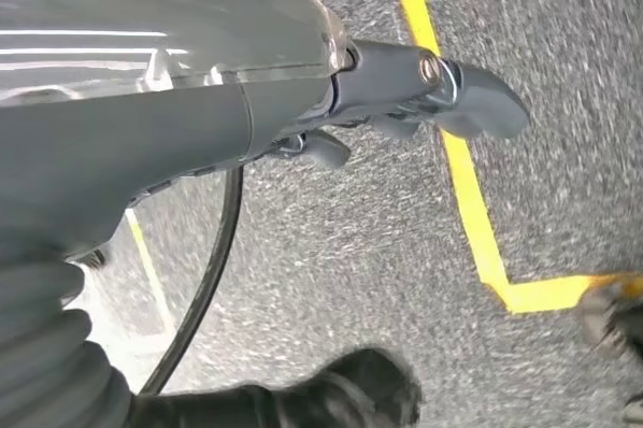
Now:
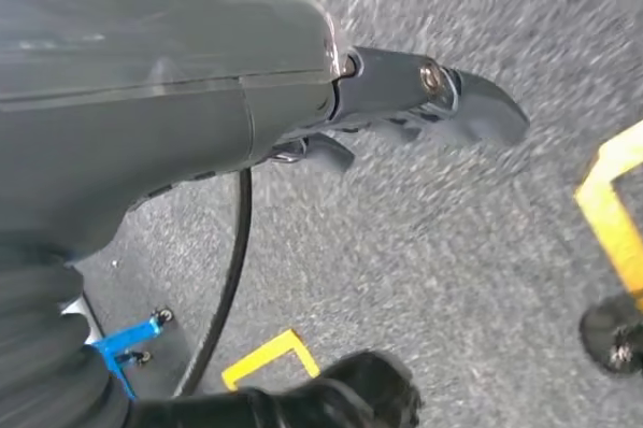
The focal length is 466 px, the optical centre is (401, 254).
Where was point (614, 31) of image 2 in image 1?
[517, 58]
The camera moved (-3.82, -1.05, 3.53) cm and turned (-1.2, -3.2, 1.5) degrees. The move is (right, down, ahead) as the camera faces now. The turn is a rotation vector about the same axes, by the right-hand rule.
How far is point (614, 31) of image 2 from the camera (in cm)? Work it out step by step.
In image 1: (517, 58)
Lens distortion: small
Corrected for the turn = (517, 58) rotated by (1.2, 3.2, -1.5) degrees = (541, 40)
Disparity in x = 541 - 614 = -73 px
Pixels from centre = 541 - 401 = 140 px
Depth = (focal length * move right - pixels from centre * move ahead) / disparity = (466 * (-3.82) - 140 * 3.53) / (-73) = (-1780.12 - 494.2) / (-73) = -2274.32 / (-73) = 31.2 cm
